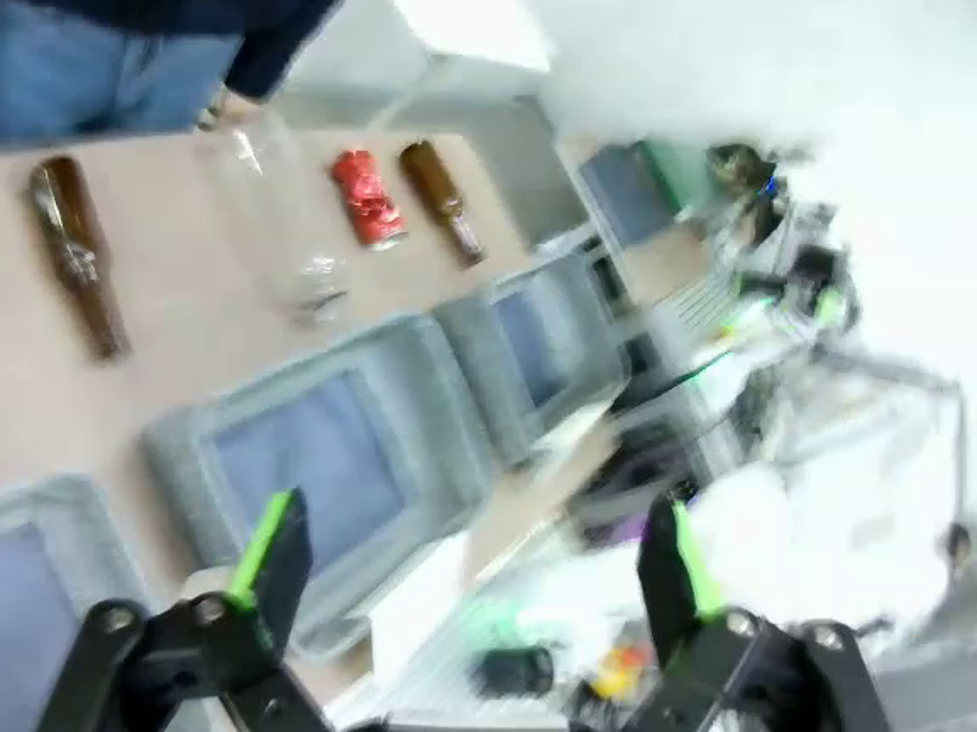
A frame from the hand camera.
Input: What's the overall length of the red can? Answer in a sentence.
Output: I'd say 13.2 cm.
